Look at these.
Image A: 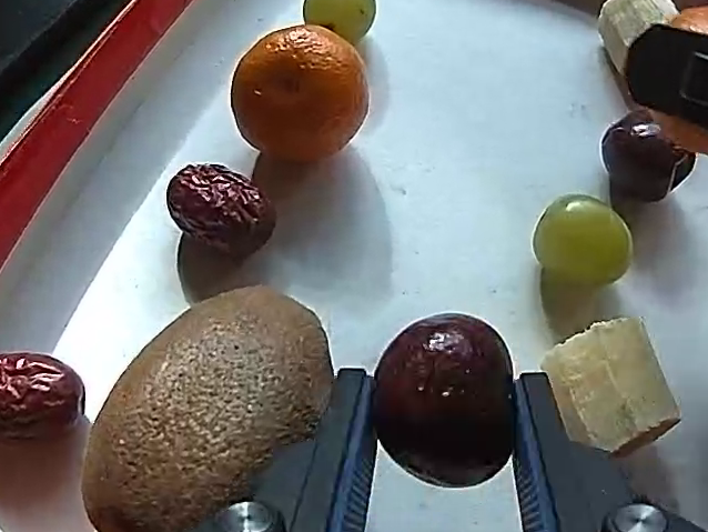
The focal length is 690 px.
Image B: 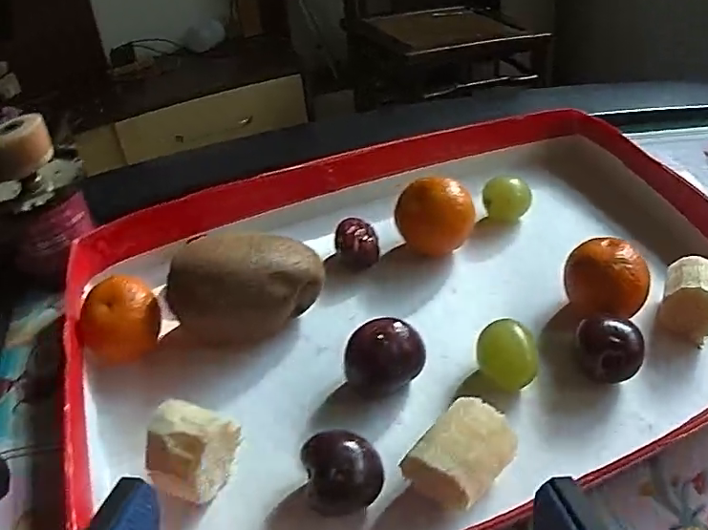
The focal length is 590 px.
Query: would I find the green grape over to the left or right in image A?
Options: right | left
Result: right
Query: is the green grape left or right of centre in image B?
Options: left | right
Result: right
